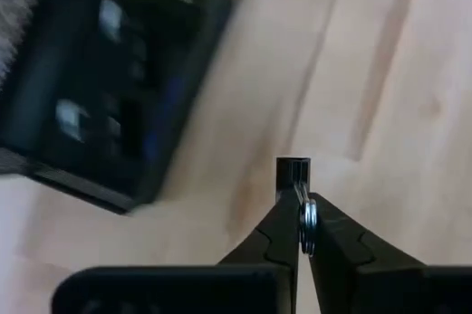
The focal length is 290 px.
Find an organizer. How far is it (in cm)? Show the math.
Pixel: (92, 89)
Edges: (18, 45), (188, 114)
Span in the image = √((188 - 18)² + (114 - 45)²) = 183 px
Real span ≈ 10.9 cm
Distance = focal length × real span / span in the image = 290 × 10.9 / 183 = 17.3 cm
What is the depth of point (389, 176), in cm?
17.9
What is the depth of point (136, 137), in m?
0.172
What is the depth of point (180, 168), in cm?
17.5
